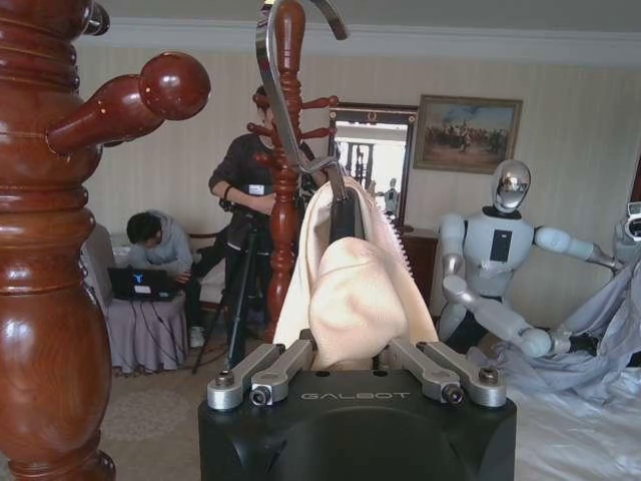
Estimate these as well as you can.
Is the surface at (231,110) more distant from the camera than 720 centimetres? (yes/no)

no

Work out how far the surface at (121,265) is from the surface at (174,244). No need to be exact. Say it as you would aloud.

thirty-eight centimetres

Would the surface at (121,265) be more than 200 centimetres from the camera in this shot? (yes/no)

yes

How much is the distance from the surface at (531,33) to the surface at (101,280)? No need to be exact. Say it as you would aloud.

three hundred sixty-one centimetres

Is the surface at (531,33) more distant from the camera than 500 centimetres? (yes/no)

no

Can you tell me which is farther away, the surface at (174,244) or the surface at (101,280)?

the surface at (174,244)

